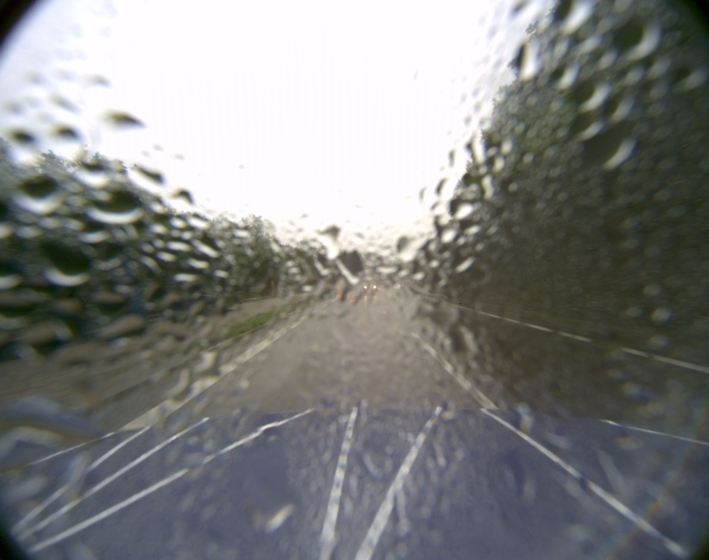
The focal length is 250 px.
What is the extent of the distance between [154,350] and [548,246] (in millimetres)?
14162

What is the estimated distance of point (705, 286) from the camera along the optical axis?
5285 mm

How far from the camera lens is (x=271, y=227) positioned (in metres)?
52.2

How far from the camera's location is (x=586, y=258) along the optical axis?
8.39 m

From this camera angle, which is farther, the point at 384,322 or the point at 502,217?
the point at 502,217

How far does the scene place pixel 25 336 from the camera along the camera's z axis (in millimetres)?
5966

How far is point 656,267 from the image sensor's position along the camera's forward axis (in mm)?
6255

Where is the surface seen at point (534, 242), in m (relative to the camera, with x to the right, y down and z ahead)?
(8.12, -1.84, 11.31)

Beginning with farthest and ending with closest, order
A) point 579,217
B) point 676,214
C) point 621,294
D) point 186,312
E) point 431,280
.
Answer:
1. point 431,280
2. point 186,312
3. point 579,217
4. point 621,294
5. point 676,214

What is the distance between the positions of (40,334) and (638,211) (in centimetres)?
1609

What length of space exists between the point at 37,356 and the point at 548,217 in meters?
17.8

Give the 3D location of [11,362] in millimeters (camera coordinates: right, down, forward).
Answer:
(-8234, 1913, 5945)

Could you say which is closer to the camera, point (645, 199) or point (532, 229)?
point (645, 199)

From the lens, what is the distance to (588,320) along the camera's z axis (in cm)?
771

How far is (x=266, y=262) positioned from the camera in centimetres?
3769

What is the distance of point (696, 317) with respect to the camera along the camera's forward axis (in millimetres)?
5387

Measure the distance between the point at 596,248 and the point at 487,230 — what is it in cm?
920

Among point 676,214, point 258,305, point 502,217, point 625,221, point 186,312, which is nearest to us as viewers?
point 676,214

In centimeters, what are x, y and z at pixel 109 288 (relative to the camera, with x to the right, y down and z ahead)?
(-782, 18, 790)

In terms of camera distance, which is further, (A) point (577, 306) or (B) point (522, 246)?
(B) point (522, 246)

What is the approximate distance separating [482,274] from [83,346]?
18.3m

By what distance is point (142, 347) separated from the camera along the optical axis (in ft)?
23.1

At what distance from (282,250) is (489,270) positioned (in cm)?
6052
